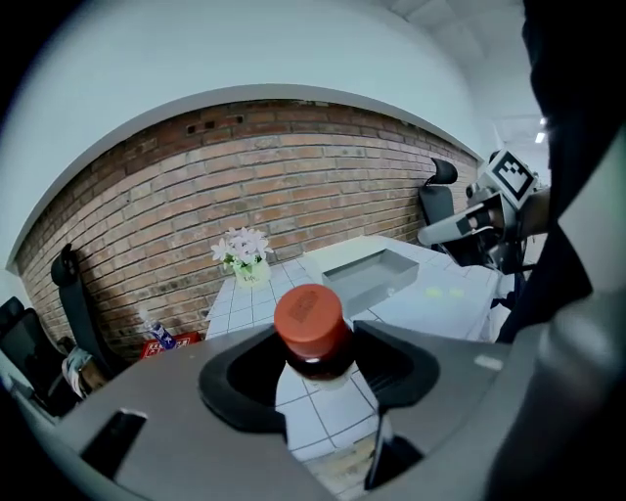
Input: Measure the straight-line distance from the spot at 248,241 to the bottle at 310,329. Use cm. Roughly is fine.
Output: 41 cm.
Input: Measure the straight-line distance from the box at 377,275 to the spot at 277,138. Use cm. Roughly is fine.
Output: 64 cm.
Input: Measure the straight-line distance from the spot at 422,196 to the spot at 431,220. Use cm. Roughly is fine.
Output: 17 cm.
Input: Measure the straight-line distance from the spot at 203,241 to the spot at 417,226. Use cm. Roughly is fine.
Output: 130 cm.
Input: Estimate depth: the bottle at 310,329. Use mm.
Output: 64 mm.
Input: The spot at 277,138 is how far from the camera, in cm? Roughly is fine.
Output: 51 cm.
